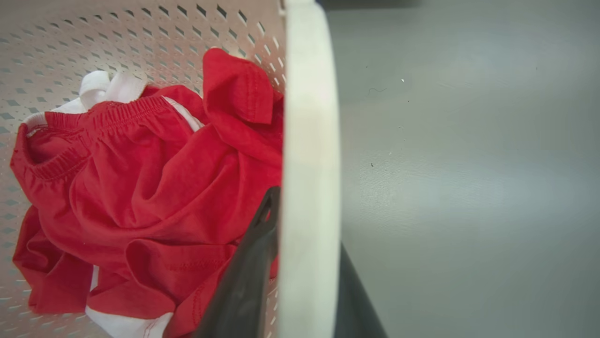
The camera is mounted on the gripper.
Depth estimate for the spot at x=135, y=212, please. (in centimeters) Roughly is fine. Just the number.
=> 15
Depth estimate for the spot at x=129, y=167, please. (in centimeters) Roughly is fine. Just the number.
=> 15
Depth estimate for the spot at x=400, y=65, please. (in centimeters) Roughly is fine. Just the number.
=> 19
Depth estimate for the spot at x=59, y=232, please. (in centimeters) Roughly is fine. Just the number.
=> 17
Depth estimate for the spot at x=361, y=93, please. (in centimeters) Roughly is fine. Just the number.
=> 19
